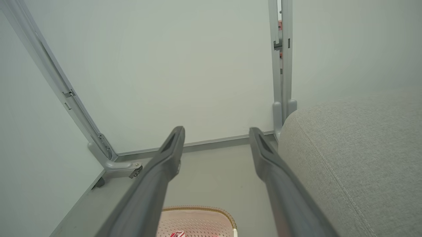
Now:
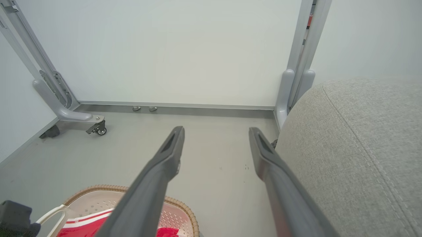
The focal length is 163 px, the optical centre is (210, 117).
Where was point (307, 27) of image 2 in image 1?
[280, 72]
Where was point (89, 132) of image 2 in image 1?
[131, 177]
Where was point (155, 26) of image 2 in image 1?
[174, 91]
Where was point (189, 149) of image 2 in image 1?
[213, 177]
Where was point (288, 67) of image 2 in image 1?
[275, 100]
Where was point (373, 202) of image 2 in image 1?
[319, 173]
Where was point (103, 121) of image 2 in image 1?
[141, 166]
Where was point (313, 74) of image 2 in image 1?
[295, 102]
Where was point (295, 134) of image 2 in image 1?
[284, 148]
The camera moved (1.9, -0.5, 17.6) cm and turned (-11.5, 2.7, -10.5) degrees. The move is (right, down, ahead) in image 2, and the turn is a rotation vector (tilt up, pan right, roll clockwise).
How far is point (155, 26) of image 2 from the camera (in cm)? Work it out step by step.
Match in image 1: (174, 91)
Lens distortion: small
Corrected for the turn = (174, 91) rotated by (11.5, -2.7, 10.5) degrees = (172, 48)
Disparity in y = 48 - 26 = 22 px
Pixels from centre = 48 - 117 = -69 px
Depth = (focal length × move down - pixels from centre × move ahead) / disparity = (163 × (-0.5) - (-69) × 17.6) / 22 = (-81.5 - (-1214.4)) / 22 = 1132.9 / 22 = 51.5 cm
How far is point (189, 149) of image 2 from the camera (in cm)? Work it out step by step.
Match in image 1: (213, 177)
Lens distortion: small
Corrected for the turn = (213, 177) rotated by (11.5, -2.7, 10.5) degrees = (198, 141)
Disparity in x = 198 - 189 = 9 px, too small to triangulate
Depth by eye ≈ 58.2 cm
